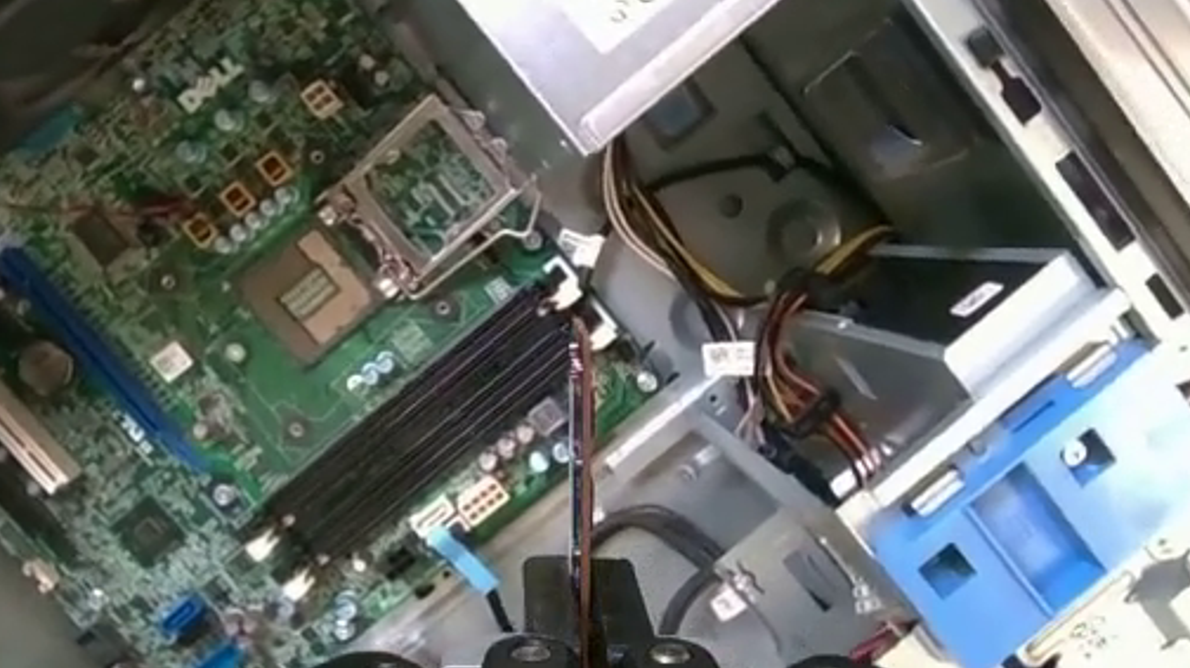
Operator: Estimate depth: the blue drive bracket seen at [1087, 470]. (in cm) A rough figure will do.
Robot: 23 centimetres.
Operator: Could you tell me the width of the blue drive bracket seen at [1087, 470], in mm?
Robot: 44 millimetres.
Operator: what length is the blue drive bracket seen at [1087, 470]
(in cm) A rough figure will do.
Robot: 8 centimetres.
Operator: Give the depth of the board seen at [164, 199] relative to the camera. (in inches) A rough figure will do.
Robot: 14 inches.
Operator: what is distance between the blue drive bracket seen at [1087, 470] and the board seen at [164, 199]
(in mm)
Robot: 313 millimetres.
